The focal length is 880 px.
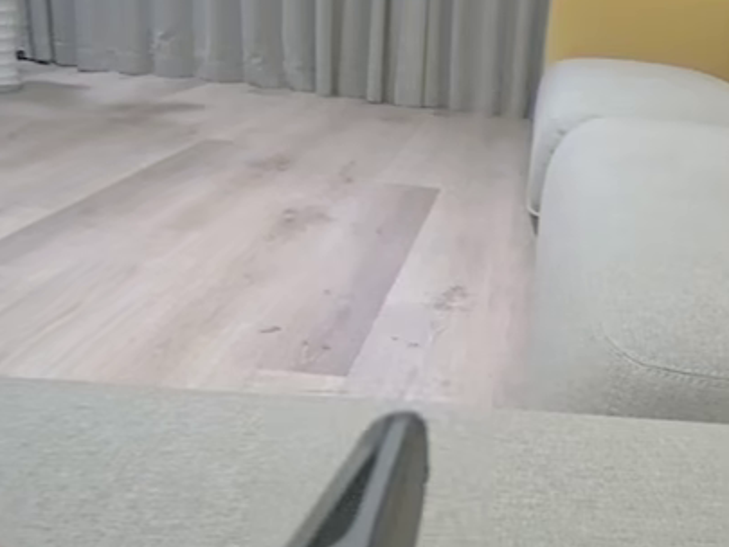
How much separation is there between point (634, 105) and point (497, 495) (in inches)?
60.21

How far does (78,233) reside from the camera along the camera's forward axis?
6.276 feet

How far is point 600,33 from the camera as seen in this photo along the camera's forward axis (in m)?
2.722

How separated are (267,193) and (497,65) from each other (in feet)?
5.537

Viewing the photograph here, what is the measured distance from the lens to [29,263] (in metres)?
1.739

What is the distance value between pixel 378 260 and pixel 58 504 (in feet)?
4.895

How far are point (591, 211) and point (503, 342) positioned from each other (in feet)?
1.724

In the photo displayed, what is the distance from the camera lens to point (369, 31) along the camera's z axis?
145.14 inches

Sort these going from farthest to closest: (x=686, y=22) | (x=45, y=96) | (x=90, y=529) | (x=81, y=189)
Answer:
(x=45, y=96) > (x=686, y=22) > (x=81, y=189) > (x=90, y=529)

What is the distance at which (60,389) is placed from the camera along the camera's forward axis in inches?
18.14

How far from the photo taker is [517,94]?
3625 millimetres

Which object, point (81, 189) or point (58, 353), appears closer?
point (58, 353)

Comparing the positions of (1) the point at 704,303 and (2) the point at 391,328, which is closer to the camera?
(1) the point at 704,303

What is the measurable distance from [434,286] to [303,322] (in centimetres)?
30.4

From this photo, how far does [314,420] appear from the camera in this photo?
42.0 centimetres

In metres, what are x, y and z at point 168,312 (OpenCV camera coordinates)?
(-0.302, 0.066, 1.535)

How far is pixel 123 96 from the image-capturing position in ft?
11.095

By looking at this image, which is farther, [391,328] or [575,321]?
[391,328]

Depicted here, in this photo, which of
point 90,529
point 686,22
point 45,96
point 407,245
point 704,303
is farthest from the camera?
point 45,96

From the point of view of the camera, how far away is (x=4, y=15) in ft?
10.461

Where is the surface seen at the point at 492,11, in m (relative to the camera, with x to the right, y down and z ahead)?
(0.509, -1.033, 3.576)

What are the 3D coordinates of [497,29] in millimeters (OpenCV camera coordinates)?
(533, -970, 3591)

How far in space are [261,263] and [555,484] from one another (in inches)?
57.14
